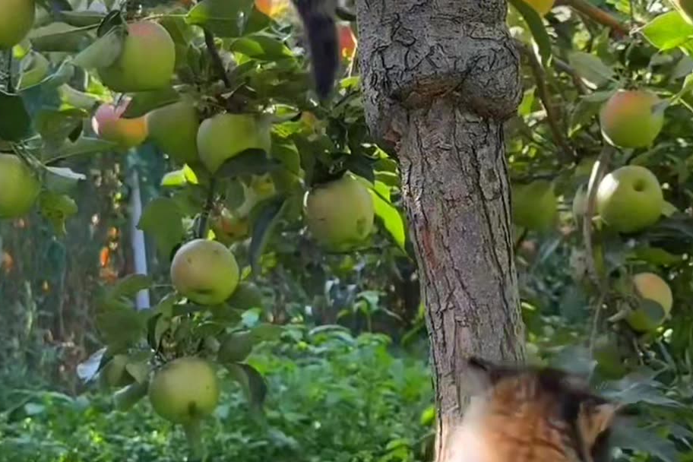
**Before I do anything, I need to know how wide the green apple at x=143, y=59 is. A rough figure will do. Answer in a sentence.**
The green apple at x=143, y=59 is roughly 8 centimetres across.

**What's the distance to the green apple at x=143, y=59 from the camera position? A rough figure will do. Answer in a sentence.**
The distance from the camera to the green apple at x=143, y=59 is 186 centimetres.

